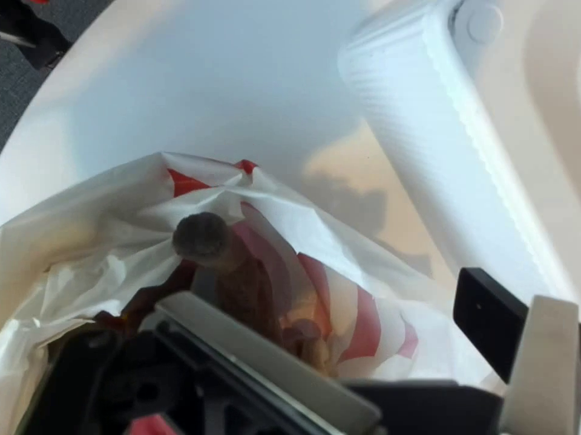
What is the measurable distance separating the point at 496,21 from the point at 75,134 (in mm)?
291

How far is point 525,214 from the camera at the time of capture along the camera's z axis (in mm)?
199

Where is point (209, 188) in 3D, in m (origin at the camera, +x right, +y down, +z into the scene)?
(-0.049, -0.018, 0.266)

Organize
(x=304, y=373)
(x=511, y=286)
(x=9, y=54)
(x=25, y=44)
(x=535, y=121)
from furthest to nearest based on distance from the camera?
1. (x=9, y=54)
2. (x=25, y=44)
3. (x=511, y=286)
4. (x=535, y=121)
5. (x=304, y=373)

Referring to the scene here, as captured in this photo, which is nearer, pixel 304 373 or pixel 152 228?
pixel 304 373

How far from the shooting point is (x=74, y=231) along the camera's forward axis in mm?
256

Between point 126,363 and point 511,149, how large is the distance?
166 mm

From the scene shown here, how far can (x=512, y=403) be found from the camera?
0.09 m

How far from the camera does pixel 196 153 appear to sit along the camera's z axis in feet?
1.12

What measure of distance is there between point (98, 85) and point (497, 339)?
308mm

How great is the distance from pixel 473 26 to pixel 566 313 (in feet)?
0.36

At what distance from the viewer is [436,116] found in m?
0.21

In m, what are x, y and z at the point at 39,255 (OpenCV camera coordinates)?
(-0.146, 0.022, 0.247)

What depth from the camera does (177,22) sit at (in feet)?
1.03

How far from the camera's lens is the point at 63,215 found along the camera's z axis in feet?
0.82

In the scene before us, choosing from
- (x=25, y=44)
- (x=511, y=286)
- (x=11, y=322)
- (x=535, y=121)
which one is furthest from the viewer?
(x=25, y=44)

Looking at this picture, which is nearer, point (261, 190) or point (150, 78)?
point (261, 190)

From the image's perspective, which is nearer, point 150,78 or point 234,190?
point 234,190

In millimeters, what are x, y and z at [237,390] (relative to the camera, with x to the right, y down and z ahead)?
(-10, 34, 86)

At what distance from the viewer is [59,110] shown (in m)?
0.33

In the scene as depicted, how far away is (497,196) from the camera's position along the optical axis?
7.96 inches

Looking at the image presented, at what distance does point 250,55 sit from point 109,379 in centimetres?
28.0

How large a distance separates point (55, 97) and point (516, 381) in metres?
0.34
